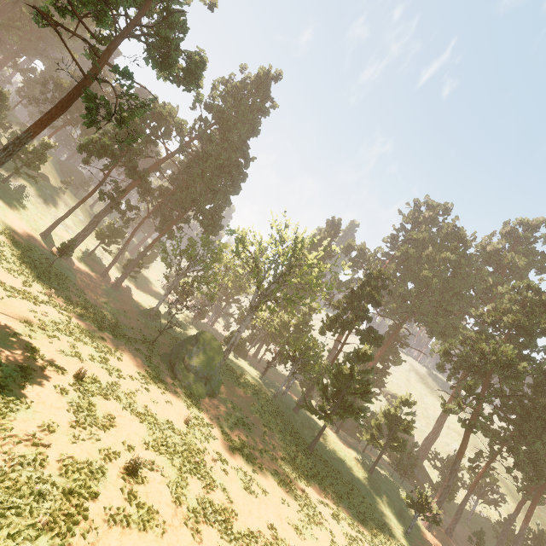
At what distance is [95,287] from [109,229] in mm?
12678

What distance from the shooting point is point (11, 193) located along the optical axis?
3753 centimetres

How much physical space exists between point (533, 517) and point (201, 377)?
78574 mm

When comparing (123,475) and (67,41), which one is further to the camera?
(67,41)

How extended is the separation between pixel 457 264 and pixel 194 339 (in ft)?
170

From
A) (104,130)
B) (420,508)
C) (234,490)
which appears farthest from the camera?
(104,130)

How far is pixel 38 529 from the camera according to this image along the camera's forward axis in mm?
8148

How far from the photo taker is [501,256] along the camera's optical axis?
185 ft

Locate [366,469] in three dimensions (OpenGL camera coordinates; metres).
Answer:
(12.30, -25.89, -35.94)

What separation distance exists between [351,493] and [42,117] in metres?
45.2

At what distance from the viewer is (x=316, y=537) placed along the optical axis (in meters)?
18.5

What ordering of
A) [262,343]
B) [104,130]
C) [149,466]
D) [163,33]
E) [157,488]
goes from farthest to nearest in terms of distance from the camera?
[262,343]
[104,130]
[163,33]
[149,466]
[157,488]

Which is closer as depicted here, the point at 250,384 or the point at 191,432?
the point at 191,432

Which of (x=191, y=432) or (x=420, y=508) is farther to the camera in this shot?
(x=420, y=508)

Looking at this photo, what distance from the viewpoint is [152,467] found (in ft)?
44.7

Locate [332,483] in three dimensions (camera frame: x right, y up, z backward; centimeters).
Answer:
(623, -2211, -2870)

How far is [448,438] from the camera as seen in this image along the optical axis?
225ft

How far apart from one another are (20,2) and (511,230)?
10882 cm

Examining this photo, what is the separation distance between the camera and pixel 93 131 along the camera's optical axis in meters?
57.3

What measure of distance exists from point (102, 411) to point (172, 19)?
2703 cm

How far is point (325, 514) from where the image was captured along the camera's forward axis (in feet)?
73.6

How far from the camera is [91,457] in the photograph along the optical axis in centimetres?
1170

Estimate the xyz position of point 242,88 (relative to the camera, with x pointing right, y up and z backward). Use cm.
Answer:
(-465, 2837, -4194)
